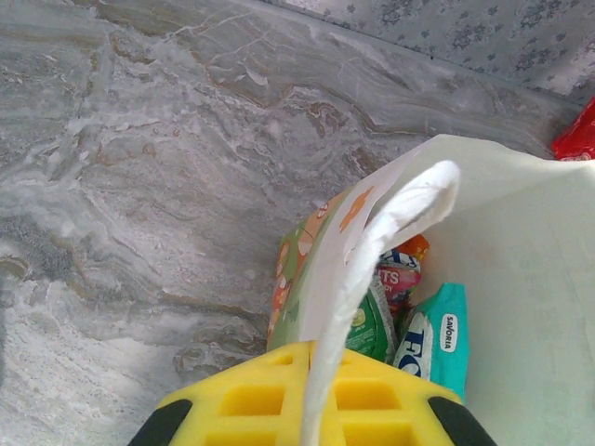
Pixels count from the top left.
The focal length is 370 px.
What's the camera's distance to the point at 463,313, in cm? 23.4
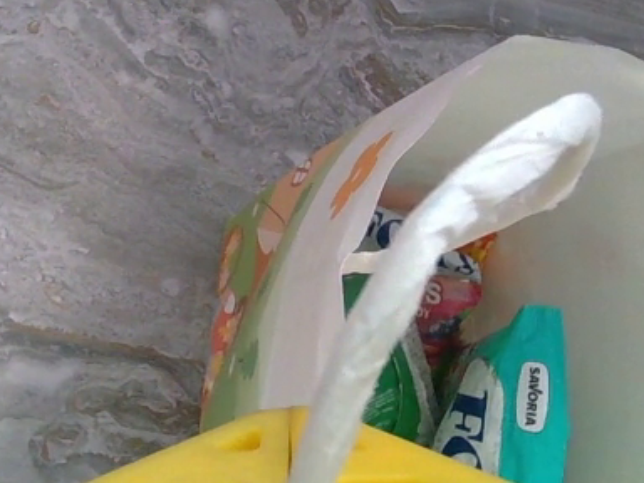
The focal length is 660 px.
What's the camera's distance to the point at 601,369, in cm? 28.6
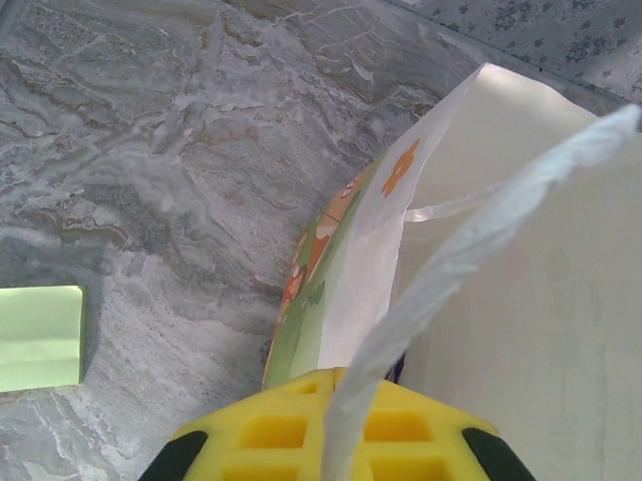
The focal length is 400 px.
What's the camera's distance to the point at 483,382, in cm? 25.7
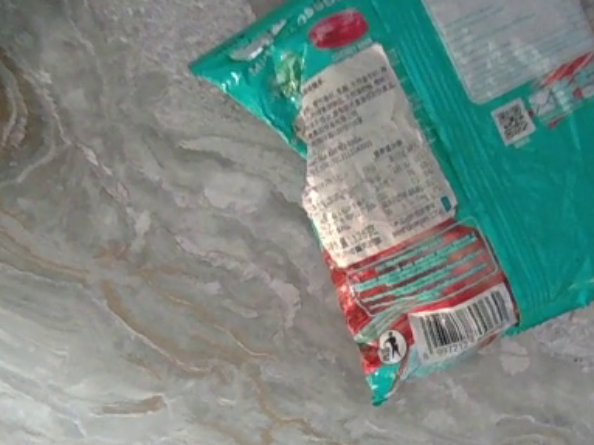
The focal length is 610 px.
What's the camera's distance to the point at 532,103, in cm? 19.2
